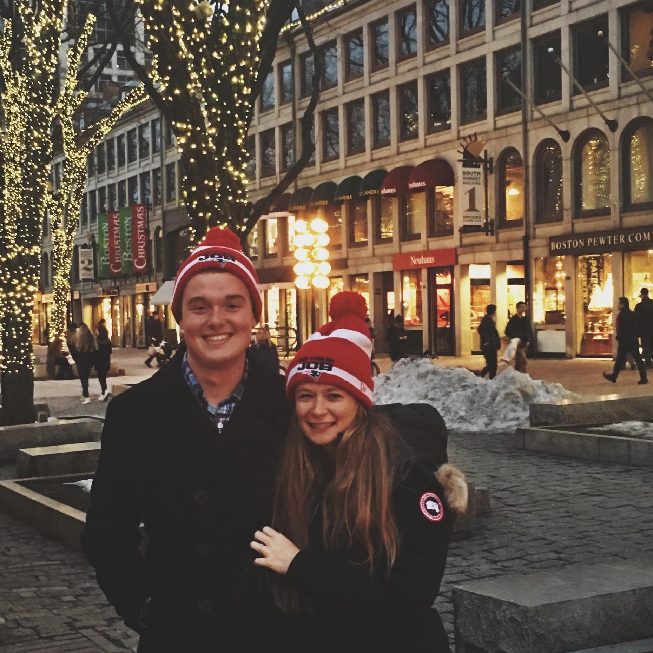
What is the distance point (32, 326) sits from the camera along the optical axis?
52.7 feet

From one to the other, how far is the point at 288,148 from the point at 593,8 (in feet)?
68.1

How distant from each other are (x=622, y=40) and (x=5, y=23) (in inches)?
848

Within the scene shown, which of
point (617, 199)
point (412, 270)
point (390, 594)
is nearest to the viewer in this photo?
point (390, 594)

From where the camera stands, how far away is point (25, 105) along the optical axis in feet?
53.8

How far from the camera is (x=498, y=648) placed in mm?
5031

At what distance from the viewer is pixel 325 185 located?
159 feet

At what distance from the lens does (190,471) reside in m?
2.93

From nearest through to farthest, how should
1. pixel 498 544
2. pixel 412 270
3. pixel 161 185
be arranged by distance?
pixel 498 544
pixel 412 270
pixel 161 185

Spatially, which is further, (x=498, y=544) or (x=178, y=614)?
(x=498, y=544)

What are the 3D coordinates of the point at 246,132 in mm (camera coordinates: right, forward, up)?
(-678, 9540, 1644)

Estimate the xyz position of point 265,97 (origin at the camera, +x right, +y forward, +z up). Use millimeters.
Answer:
(-2954, 54805, 11190)

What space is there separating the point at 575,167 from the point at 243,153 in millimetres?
27833

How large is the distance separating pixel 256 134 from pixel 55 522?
155 feet

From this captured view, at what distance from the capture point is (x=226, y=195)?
9305 millimetres

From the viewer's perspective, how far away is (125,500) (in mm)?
3048

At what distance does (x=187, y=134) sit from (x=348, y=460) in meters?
6.97

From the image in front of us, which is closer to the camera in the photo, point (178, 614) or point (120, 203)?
point (178, 614)

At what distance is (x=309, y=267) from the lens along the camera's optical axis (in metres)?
20.7

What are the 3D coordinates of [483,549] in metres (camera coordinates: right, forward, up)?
(1.14, 8.15, -1.62)

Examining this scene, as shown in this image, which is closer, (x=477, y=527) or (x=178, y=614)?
(x=178, y=614)

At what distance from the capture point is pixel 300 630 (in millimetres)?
2802

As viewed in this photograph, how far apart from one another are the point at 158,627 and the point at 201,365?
0.69 metres
